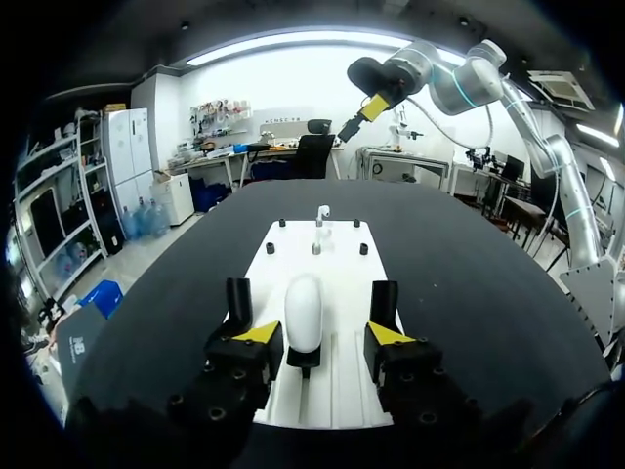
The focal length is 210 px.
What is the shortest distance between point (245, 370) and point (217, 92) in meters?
3.77

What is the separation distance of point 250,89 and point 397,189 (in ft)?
10.21

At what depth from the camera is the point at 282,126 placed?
2579 mm

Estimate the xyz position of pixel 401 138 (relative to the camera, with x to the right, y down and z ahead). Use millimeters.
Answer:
(1106, -1591, 2605)

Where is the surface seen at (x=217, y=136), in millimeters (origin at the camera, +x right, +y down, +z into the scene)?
(-1754, -1756, 2620)

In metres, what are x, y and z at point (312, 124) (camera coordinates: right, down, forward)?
(-0.135, -1.173, 1.744)

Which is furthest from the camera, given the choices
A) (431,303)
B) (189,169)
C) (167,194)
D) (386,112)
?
(189,169)

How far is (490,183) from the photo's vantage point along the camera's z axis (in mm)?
2315

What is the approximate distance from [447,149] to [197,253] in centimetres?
304.9

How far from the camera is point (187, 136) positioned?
2586 mm

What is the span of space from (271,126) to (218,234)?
9.507 feet

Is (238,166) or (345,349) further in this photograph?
(238,166)

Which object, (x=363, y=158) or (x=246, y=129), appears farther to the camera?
(x=246, y=129)

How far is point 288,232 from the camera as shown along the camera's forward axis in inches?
12.41

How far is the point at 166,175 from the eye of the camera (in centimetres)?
189.4

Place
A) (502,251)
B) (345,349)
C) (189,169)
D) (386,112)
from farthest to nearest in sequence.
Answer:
(189,169) > (386,112) > (502,251) > (345,349)

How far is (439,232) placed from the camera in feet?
1.12

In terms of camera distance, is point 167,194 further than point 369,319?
Yes

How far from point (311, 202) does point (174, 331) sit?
37.8cm

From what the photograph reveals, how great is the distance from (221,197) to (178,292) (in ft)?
8.96

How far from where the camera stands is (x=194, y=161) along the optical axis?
2.30 metres

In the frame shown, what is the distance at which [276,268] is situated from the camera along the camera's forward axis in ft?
0.77

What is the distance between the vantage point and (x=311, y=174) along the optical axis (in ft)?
6.86
